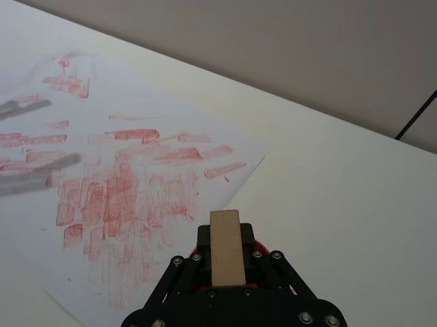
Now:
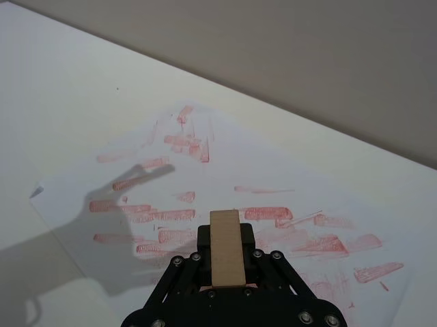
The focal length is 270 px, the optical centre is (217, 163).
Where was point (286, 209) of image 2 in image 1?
[154, 130]
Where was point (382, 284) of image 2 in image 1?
[225, 178]
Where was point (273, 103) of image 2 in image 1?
[158, 50]
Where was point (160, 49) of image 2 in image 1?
out of view
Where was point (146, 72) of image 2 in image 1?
[30, 22]
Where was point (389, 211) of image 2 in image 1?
[243, 128]
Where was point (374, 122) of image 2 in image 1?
[238, 60]
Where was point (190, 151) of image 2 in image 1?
[70, 89]
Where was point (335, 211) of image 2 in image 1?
[197, 130]
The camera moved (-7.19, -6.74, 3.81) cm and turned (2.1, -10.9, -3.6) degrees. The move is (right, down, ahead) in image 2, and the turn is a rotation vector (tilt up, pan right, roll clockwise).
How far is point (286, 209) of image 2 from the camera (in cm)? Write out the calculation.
Match in image 1: (154, 130)
Lens distortion: small
Without the rotation = (154, 130) rotated by (-2.1, 10.9, 3.6) degrees = (208, 139)
Shift in x = 208 - 286 = -78 px
Pixels from centre = 208 - 217 = -9 px
Depth = (focal length × move right - pixels from centre × move ahead) / shift = (270 × (-7.19) - (-9) × 3.81) / (-78) = (-1941.3 - (-34.29)) / (-78) = -1907.01 / (-78) = 24.4 cm
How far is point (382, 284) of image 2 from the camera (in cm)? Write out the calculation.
Match in image 1: (225, 178)
Lens distortion: small
Without the rotation = (225, 178) rotated by (-2.1, 10.9, 3.6) degrees = (276, 191)
Shift in x = 276 - 382 = -106 px
Pixels from centre = 276 - 217 = 59 px
Depth = (focal length × move right - pixels from centre × move ahead) / shift = (270 × (-7.19) - 59 × 3.81) / (-106) = (-1941.3 - 224.79) / (-106) = -2166.09 / (-106) = 20.4 cm
